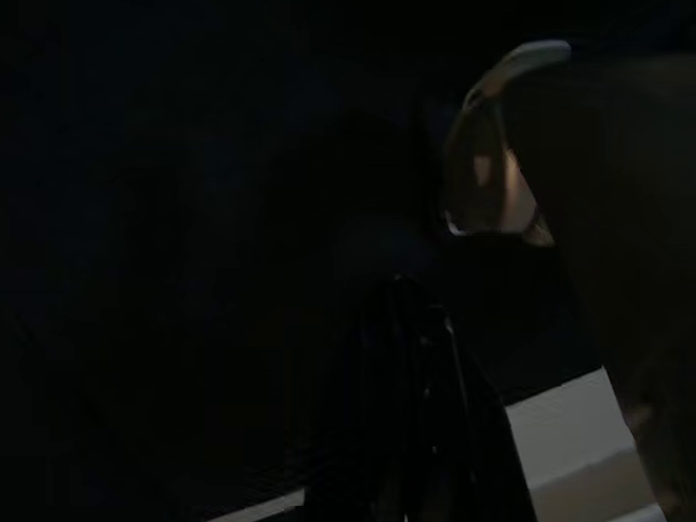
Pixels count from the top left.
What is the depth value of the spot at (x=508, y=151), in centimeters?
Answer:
It's 24.0 cm away.
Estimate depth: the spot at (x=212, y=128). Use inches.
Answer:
Maybe 19.6 in.
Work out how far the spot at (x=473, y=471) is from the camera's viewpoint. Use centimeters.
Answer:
Depth: 6.7 cm.
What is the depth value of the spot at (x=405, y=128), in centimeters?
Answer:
48.5 cm.
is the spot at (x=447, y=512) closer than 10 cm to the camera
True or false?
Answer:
true
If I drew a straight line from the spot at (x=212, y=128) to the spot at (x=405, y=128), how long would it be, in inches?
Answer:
Straight line: 7.5 in.
